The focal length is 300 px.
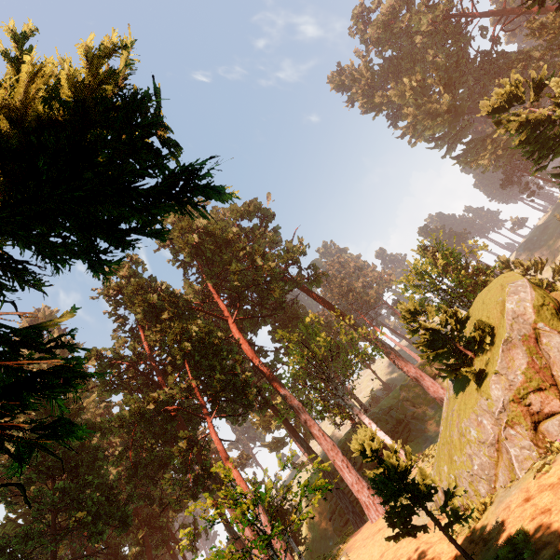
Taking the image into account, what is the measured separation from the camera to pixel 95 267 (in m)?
3.28

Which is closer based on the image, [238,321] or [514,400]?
[514,400]

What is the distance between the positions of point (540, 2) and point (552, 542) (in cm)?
3719

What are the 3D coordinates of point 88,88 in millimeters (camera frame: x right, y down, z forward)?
(-1683, -1687, 2644)

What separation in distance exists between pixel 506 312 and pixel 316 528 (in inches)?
1511

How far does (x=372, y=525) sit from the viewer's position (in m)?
18.3

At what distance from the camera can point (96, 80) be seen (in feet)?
8.67

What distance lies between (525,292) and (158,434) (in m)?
27.8

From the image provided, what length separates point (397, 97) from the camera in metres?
63.3

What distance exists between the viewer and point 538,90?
19.2 m

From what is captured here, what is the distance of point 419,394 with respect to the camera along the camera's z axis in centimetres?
4297

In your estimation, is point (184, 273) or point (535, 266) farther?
point (184, 273)

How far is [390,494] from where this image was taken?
713 cm

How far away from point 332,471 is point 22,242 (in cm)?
4245

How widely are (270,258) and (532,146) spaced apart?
27.8 metres

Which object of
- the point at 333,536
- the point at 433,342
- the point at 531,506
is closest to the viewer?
the point at 531,506

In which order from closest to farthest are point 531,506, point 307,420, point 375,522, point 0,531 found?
point 531,506 → point 375,522 → point 307,420 → point 0,531

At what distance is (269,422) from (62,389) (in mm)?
57490

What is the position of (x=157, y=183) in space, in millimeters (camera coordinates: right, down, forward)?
(-1329, -1042, 3227)

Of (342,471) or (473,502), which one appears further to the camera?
(342,471)

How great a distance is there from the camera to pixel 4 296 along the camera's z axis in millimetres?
2758

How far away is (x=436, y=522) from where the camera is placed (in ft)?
22.3

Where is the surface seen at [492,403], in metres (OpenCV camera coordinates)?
(7.10, 4.16, 9.92)
